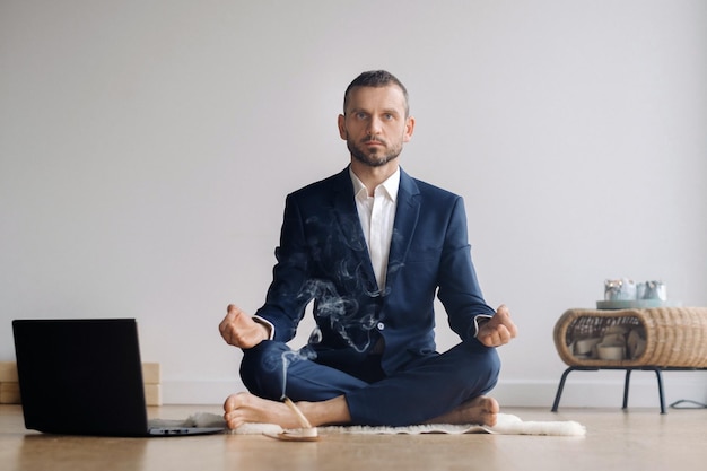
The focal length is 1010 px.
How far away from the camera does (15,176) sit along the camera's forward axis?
454 centimetres

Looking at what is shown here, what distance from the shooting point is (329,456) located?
5.85 feet

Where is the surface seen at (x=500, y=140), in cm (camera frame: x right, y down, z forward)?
(64, -41, 439)

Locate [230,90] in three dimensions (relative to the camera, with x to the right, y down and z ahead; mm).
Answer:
(-542, -640, 4473)

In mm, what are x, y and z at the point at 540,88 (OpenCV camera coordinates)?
(814, -640, 4402)

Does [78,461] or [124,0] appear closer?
[78,461]

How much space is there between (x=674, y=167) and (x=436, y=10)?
1233 millimetres

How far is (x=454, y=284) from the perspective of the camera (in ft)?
8.68

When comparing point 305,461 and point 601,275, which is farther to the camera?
point 601,275

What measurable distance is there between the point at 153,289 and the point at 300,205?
1838 mm

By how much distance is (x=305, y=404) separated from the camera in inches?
97.0

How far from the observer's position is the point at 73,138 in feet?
14.8

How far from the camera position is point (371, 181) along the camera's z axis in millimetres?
2713

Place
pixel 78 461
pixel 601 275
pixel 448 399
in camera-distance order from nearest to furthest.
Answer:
pixel 78 461 → pixel 448 399 → pixel 601 275

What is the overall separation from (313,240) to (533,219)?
1875 mm

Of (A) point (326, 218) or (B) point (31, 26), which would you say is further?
(B) point (31, 26)

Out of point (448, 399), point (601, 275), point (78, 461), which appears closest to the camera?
point (78, 461)

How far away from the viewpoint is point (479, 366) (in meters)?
2.44

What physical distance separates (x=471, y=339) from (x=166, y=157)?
235 centimetres

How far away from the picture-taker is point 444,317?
434 cm

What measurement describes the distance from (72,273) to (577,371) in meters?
2.23

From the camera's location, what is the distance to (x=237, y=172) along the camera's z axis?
4.43m

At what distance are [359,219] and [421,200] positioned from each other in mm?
178
